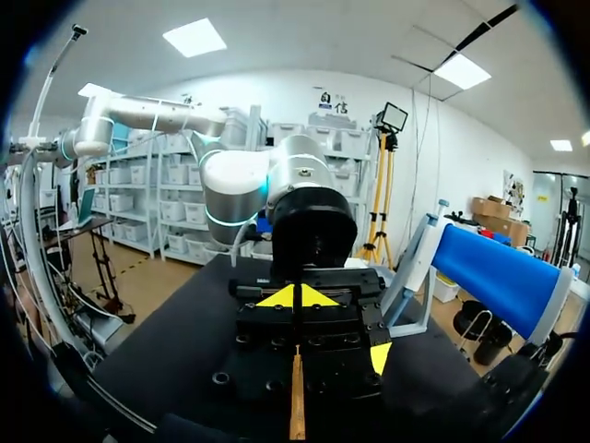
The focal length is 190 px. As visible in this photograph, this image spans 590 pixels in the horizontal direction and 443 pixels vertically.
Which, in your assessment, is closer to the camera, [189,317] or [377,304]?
[377,304]

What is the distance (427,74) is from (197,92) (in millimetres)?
3148

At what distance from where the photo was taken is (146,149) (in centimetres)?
187.1

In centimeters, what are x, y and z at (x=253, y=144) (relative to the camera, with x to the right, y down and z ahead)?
(-43.3, -68.3, 174.7)

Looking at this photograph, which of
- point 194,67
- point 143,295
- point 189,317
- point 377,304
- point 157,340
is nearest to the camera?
point 377,304

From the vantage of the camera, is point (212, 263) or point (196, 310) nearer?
point (196, 310)

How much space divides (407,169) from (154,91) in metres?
4.191

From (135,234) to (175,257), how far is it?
0.872m

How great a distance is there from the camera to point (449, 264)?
20.4cm

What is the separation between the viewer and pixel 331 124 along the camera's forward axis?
2.174 meters

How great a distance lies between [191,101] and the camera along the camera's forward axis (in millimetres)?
2161

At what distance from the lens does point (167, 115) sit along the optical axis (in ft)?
1.346

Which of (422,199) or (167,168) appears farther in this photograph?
(422,199)

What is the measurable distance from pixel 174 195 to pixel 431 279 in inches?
112.17

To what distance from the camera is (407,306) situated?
0.442 meters

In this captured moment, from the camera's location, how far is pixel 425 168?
7.308ft

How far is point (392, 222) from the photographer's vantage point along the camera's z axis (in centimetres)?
235.0

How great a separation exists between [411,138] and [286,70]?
75.60 inches

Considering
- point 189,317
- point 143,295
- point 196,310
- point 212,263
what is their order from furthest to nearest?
point 143,295 → point 212,263 → point 196,310 → point 189,317

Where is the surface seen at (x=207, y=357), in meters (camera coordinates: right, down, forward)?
(-0.163, 0.253, 0.250)

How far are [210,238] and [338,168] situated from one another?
5.204 feet

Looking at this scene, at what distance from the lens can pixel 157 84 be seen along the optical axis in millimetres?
1984

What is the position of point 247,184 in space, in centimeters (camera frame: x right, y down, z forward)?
(-7.5, -4.6, 27.5)
